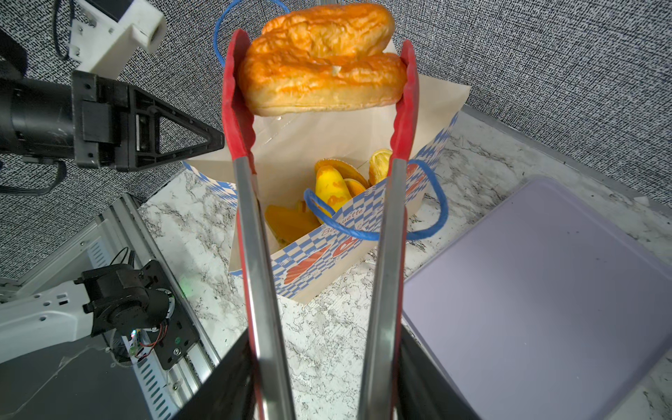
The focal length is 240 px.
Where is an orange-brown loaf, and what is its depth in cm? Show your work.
Position in the image: (316, 63)
Edges: (242, 64), (394, 54)
Apparent size = sqrt((394 - 242)^2 + (64 - 54)^2) = 152 px
True size ≈ 7.5 cm
Depth = focal length * true size / apparent size = 240 * 7.5 / 152 = 11.8 cm
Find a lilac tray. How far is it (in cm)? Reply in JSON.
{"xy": [537, 308], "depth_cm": 37.6}
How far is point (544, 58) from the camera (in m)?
0.429
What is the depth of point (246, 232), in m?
0.081
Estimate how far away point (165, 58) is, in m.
0.533
